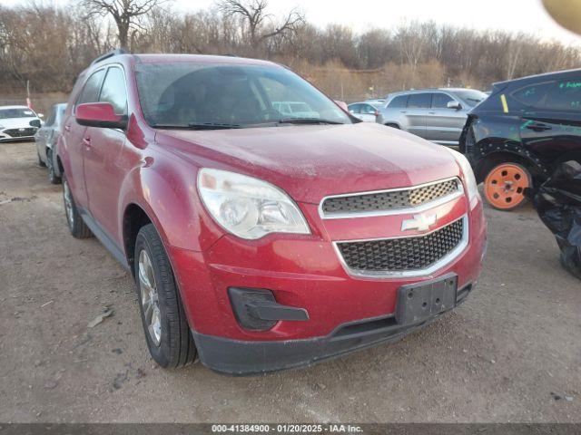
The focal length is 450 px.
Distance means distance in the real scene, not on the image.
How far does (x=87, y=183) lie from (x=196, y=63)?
50.6 inches

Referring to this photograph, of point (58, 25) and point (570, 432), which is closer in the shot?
point (570, 432)

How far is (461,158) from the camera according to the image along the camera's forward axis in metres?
2.58

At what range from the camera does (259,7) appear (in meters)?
46.2

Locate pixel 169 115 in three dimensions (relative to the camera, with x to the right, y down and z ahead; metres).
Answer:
(-0.73, -0.62, 2.71)

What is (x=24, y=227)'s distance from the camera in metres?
5.27

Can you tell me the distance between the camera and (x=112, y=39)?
1774 inches

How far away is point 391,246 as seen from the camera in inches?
76.1

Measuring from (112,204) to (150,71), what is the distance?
36.7 inches

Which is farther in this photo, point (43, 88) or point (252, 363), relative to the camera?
point (43, 88)

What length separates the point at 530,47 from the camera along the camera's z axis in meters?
55.4

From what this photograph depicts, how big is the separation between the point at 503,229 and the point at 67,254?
4.52 m

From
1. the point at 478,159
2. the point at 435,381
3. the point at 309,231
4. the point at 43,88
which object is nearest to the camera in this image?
the point at 309,231

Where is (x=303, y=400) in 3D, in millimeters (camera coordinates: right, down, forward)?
(64, 895, 2188)

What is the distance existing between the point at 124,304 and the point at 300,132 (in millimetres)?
1793

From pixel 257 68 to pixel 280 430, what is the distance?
8.48 feet

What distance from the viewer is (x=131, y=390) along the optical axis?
2275 mm

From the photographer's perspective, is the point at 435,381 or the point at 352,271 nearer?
the point at 352,271

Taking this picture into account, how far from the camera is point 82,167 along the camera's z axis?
3646 mm

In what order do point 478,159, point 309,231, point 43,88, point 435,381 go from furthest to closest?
point 43,88
point 478,159
point 435,381
point 309,231

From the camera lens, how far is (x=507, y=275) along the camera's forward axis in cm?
364

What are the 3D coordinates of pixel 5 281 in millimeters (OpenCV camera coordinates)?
(-2327, 523, 3656)

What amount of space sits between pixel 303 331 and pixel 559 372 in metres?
1.48
